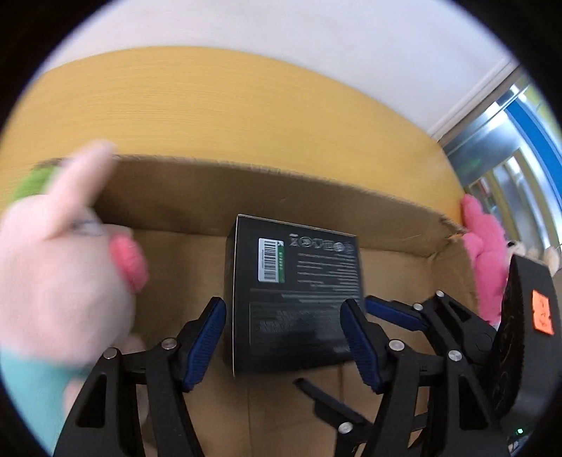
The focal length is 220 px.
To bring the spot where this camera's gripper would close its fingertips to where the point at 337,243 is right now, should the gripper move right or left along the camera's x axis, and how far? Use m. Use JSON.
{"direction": "right", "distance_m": 0.042}

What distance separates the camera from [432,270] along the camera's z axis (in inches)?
9.86

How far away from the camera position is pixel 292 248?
0.146 metres

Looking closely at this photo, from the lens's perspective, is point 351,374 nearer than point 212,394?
No

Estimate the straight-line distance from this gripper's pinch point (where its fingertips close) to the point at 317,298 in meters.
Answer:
0.026

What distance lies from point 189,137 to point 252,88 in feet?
0.537

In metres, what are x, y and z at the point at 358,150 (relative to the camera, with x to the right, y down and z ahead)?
(0.124, -0.152, 0.316)

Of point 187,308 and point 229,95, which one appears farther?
point 229,95

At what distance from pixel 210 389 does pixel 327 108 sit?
1.436ft

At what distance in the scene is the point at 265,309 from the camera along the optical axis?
0.411 ft

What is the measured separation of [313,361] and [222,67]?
0.452 meters

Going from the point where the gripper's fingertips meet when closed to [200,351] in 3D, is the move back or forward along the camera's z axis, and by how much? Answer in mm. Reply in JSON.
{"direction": "back", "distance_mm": 56}

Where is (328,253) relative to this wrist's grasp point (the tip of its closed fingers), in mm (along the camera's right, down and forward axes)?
(34, -27, 26)

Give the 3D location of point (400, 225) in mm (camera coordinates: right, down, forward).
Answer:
(121, -18, 199)

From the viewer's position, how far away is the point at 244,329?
0.117m

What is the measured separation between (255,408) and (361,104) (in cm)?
58.0

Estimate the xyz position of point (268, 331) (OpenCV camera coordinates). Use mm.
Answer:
(-8, 53, 121)

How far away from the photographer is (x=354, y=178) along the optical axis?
0.920 ft

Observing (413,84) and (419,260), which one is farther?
(413,84)

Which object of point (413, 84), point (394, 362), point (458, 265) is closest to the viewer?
point (394, 362)

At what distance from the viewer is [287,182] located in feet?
0.444

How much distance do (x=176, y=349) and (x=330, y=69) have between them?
61.7 cm

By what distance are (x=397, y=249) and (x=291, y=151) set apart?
182 mm

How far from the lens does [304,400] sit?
149 mm

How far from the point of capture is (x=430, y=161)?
45.8cm

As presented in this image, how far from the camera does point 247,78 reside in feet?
0.970

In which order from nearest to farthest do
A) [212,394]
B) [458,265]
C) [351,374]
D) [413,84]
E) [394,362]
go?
[394,362]
[212,394]
[351,374]
[458,265]
[413,84]
